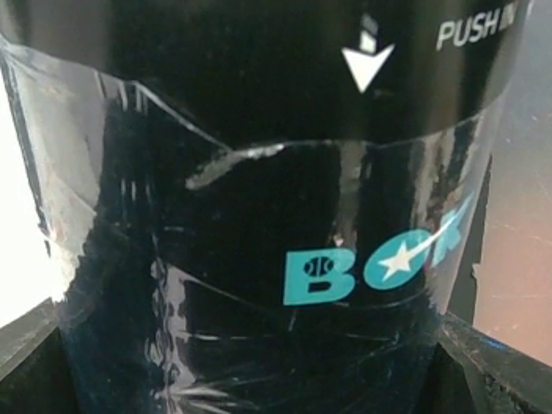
<question>From this vantage point, how far off is point (115, 367)?
A) 53 mm
B) 89 mm
C) 32 mm
D) 149 mm</question>
<answer>B</answer>
<question>What distance separates point (551, 384) from the camera?
A) 180 mm
B) 86 mm
C) 125 mm
D) 60 mm</question>
<answer>B</answer>
<question>Depth reading at point (219, 147)?
A) 60 mm
B) 37 mm</question>
<answer>A</answer>
<question>Find the depth of point (395, 82).
A) 59 mm
B) 40 mm
C) 28 mm</question>
<answer>A</answer>
<question>What's the range from the camera to point (213, 208)?
A) 65 mm
B) 46 mm</question>
<answer>A</answer>
<question>distance camera point (181, 257)
A) 98 mm
B) 70 mm</question>
<answer>B</answer>
<question>Length of the straight line joining point (395, 82) and point (115, 367)?
A) 93 mm
B) 58 mm</question>
<answer>B</answer>
